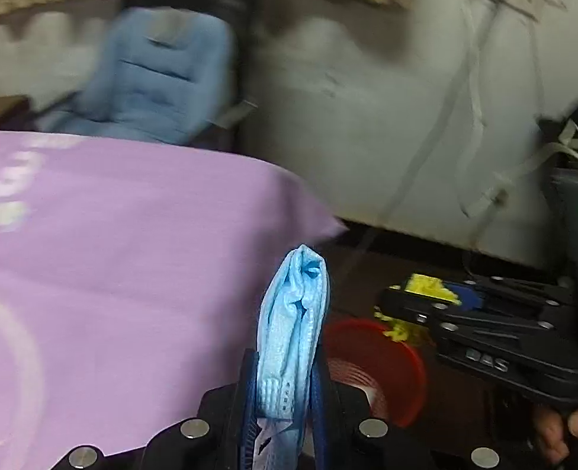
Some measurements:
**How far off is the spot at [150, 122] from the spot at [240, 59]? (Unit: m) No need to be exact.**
Approximately 0.30 meters.

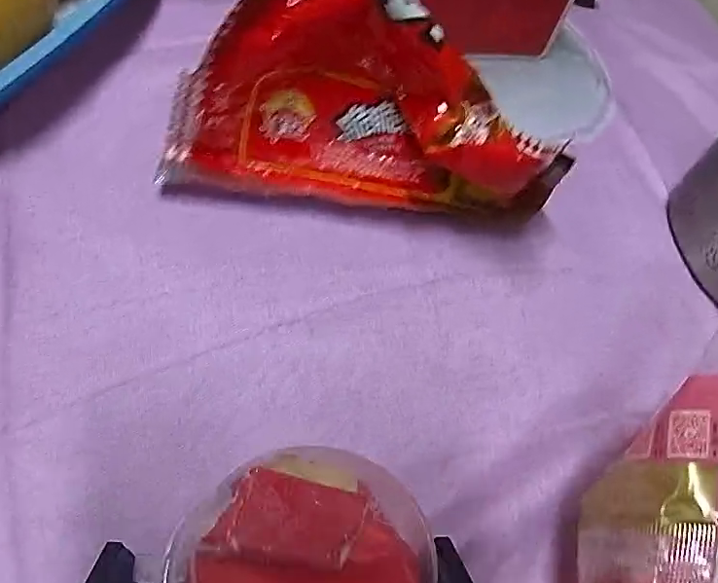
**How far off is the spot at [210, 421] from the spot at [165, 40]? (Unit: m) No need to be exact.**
Approximately 0.15 meters.

